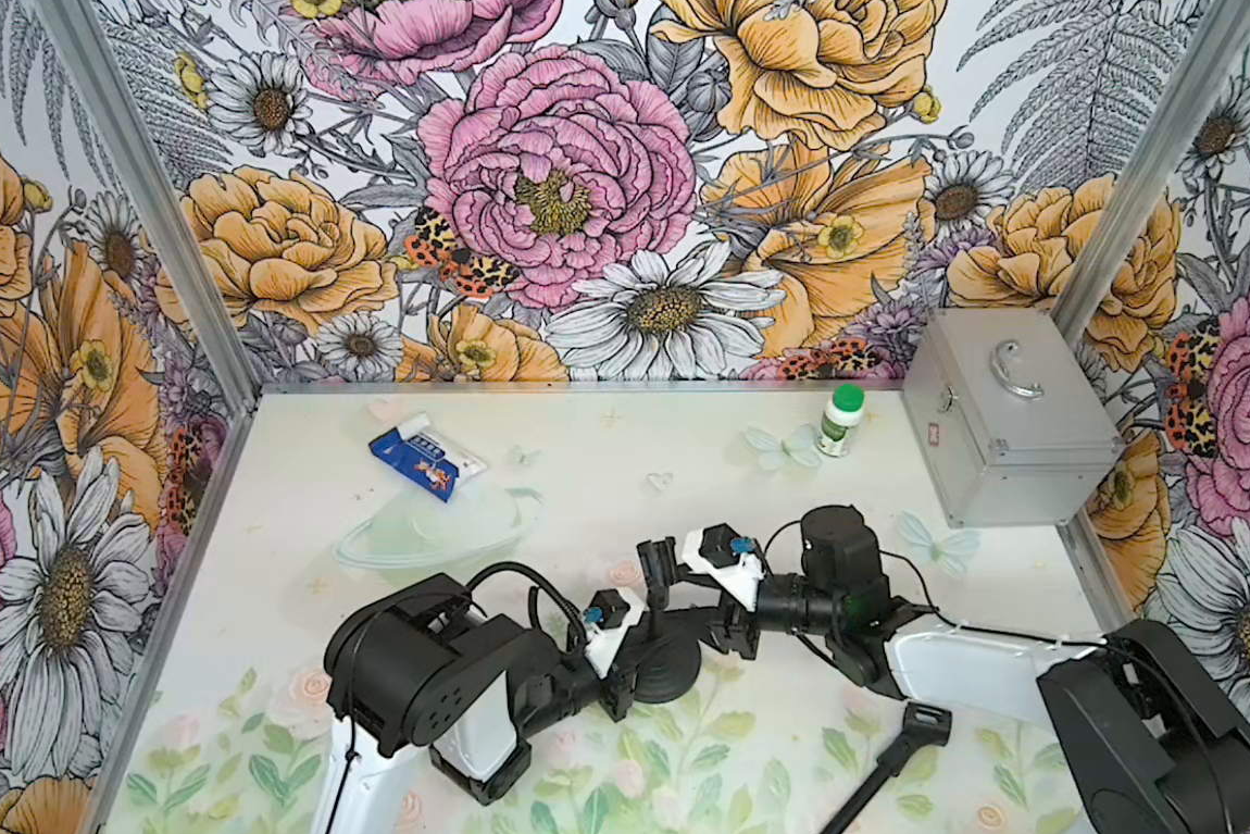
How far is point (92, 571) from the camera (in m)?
0.913
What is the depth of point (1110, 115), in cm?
96.0
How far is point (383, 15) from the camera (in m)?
0.873
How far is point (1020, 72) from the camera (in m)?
0.918
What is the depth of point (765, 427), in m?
1.191
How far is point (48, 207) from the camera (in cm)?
84.0
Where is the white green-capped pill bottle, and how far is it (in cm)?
(844, 410), 109.6 cm
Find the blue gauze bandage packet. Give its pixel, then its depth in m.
(439, 467), 1.097 m
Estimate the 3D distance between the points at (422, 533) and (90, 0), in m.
0.679
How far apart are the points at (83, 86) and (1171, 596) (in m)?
1.360
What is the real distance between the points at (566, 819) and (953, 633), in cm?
44.1
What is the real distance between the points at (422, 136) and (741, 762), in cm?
79.8
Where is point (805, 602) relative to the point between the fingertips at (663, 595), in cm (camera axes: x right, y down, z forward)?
13.0, -0.6, -8.0
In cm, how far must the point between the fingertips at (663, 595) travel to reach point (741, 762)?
20.3
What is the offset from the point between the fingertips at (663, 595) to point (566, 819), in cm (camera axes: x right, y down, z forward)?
-10.0, 22.7, -1.8
